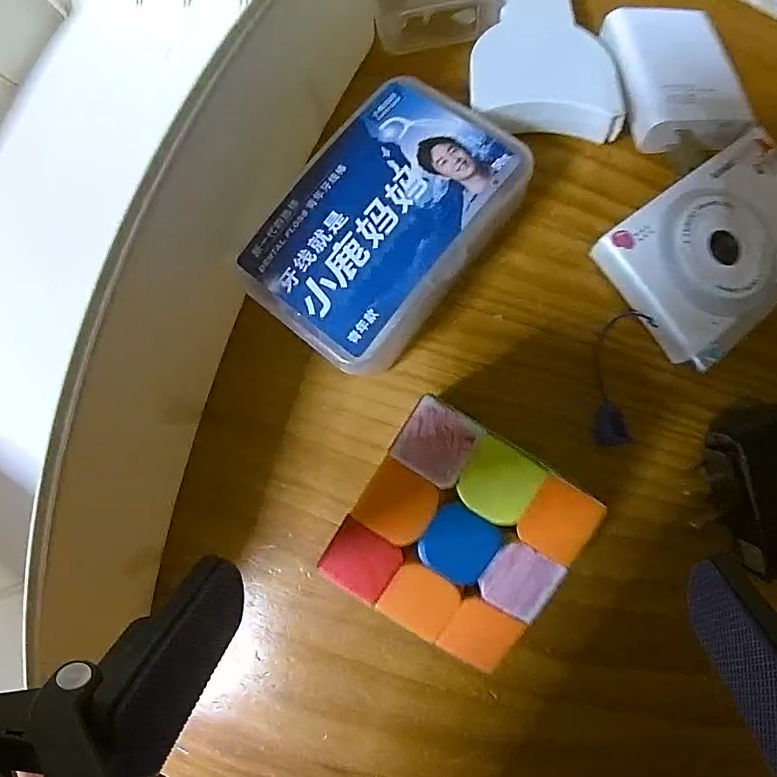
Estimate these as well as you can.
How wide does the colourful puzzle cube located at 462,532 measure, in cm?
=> 5.3 cm
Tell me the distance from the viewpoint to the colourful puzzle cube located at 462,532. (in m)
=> 0.127 m
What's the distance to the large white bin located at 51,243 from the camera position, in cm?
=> 18.4 cm
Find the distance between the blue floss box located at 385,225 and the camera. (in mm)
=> 148 mm
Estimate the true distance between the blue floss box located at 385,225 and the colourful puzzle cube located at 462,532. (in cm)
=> 8.8 cm
